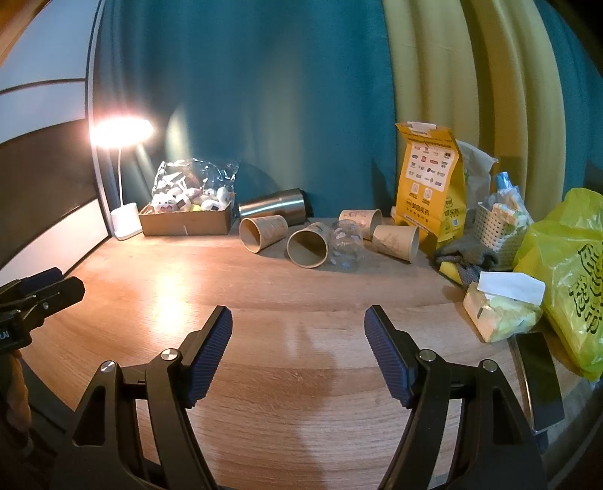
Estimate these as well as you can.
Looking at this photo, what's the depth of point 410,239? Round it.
37 centimetres.
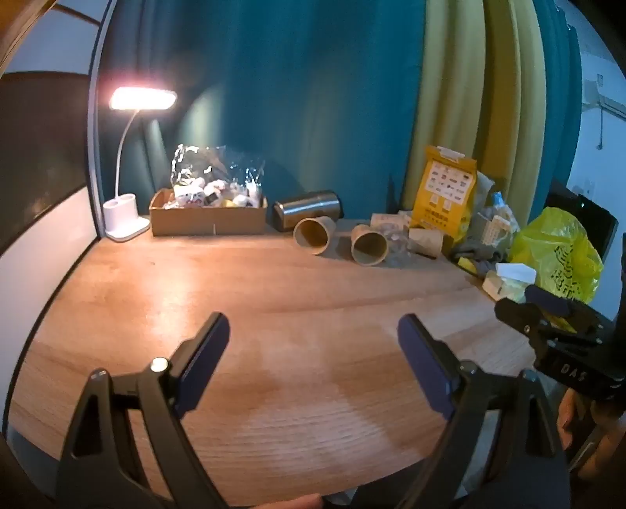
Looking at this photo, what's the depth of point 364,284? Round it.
41 centimetres.
